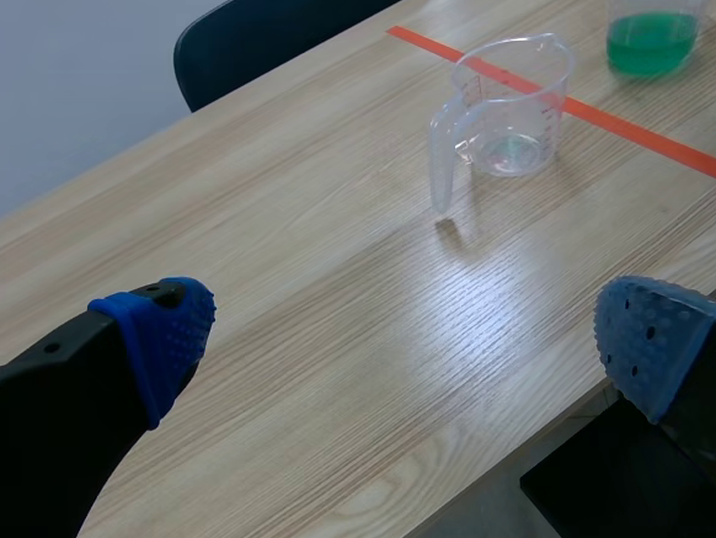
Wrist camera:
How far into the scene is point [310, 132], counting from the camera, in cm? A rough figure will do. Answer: Point [310, 132] is at a depth of 55 centimetres.
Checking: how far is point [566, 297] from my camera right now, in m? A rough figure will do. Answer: Point [566, 297] sits 0.33 metres from the camera.
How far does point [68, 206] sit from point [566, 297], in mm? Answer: Measured point to point, point [566, 297] and point [68, 206] are 560 millimetres apart.
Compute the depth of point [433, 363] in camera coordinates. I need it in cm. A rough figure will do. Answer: The distance from the camera to point [433, 363] is 32 centimetres.
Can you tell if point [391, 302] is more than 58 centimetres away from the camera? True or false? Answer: False.
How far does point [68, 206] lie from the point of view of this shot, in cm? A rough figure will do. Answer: Along the camera's viewing axis, point [68, 206] is 58 centimetres out.
